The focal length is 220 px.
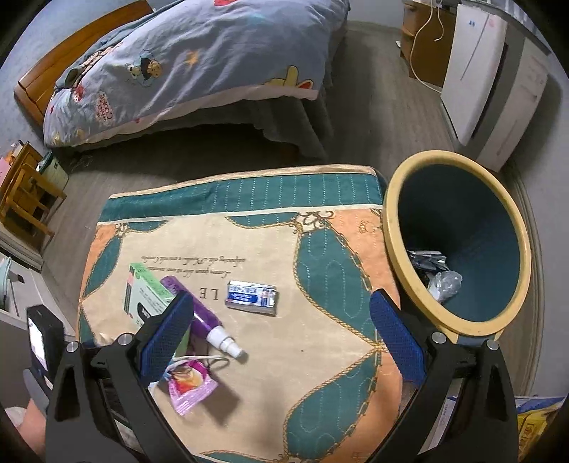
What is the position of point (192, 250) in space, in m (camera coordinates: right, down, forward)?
(-0.116, 0.022, 0.270)

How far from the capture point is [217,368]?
0.654 feet

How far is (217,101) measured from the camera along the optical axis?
381 millimetres

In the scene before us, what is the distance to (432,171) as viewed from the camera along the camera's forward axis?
10.05 inches

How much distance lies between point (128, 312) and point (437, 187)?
485mm

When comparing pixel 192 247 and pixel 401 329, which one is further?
pixel 192 247

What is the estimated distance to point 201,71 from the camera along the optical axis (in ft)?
1.09

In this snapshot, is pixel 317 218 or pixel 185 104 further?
pixel 185 104

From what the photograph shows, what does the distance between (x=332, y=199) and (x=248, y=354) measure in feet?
0.67

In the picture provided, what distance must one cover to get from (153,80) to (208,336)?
600 mm

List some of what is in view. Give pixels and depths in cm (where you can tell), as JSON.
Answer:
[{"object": "bottle", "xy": [202, 317], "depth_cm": 21.0}, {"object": "bin", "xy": [512, 249]}]

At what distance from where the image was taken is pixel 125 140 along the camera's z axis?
0.70 metres

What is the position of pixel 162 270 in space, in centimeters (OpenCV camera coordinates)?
(-16.3, 5.1, 26.5)

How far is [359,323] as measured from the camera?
19.9 centimetres

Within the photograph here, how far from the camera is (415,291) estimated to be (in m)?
0.17

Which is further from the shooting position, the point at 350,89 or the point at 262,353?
the point at 350,89

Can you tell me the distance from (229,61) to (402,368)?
449mm

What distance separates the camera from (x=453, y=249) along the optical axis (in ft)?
1.13
